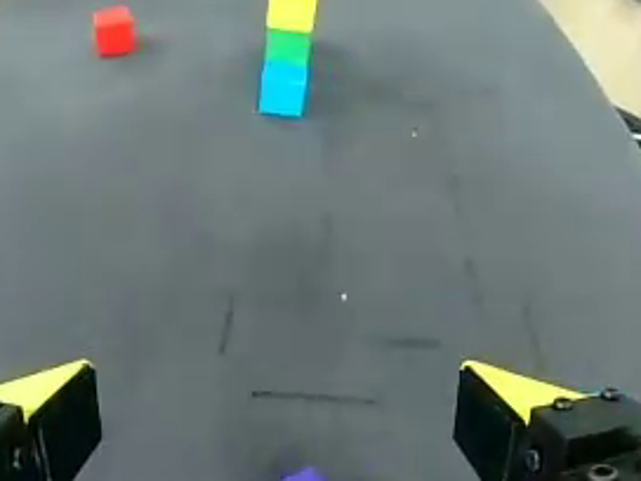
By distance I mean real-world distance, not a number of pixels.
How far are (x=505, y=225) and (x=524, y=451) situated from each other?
0.247m

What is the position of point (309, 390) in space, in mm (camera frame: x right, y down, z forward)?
(-4, 67, 217)

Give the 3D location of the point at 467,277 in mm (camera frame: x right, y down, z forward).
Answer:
(83, 21, 272)

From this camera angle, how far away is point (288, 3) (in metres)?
0.297

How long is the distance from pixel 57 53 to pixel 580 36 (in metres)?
3.112

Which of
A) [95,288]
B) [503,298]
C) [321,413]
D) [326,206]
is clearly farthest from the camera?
[326,206]

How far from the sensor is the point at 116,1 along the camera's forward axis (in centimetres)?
43.3

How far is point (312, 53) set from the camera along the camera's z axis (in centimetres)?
40.7

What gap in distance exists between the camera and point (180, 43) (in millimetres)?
390

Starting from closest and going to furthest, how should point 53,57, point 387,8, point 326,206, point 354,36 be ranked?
point 326,206 < point 53,57 < point 354,36 < point 387,8

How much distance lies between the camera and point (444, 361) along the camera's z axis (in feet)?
0.773

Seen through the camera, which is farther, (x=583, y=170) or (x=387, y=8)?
(x=387, y=8)

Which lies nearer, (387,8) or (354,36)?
(354,36)

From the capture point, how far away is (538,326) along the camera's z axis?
0.840 feet

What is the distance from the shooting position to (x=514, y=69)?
0.449 metres

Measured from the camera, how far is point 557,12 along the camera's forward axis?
282.1 centimetres

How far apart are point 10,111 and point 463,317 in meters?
0.334

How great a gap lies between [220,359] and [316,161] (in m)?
0.149

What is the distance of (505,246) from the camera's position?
0.957 ft

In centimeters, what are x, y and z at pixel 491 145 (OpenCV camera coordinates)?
(13.0, -7.0, 35.8)

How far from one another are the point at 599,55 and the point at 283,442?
3.075 m

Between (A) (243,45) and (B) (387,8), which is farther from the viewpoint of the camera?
(B) (387,8)
